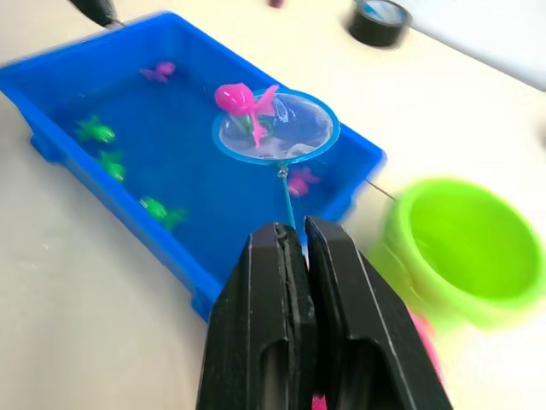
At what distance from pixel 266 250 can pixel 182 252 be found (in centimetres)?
15.2

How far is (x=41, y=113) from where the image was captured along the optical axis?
0.263m

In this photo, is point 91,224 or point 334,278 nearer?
point 334,278

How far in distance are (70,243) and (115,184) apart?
7.9 cm

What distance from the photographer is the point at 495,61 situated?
1.846 ft

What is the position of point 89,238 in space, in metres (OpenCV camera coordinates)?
(-0.151, 0.028, 0.274)

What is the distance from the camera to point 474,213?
25.7 cm

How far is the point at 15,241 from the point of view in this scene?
0.265m

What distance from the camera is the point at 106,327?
0.780ft

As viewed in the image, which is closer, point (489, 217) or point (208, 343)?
point (208, 343)

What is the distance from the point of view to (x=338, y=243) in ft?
0.236

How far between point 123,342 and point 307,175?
0.672ft

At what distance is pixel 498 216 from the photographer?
0.246 metres

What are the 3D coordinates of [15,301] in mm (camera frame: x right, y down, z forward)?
(-187, 70, 241)

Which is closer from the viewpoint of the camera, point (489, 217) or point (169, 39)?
point (489, 217)

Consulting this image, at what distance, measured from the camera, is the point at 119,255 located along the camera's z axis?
26.8 centimetres

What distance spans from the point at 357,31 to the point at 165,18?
31.0 cm
